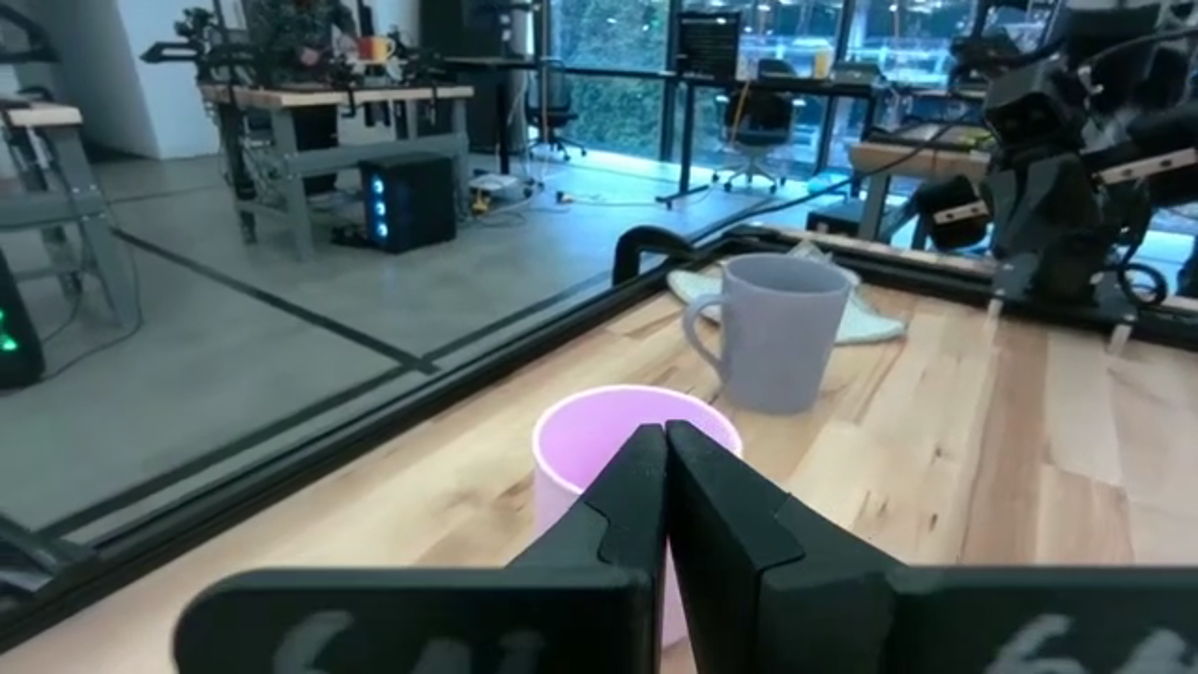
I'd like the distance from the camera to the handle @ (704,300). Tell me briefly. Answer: The z-distance from the camera to the handle @ (704,300) is 0.427 m.
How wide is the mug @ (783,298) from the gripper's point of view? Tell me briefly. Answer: Side to side, the width of the mug @ (783,298) is about 0.102 m.
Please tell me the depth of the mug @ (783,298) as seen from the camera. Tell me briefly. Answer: Relative to the camera, the mug @ (783,298) sits at a depth of 0.394 m.
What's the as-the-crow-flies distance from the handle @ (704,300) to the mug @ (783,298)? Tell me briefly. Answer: The handle @ (704,300) and the mug @ (783,298) sit about 0.057 m from each other.
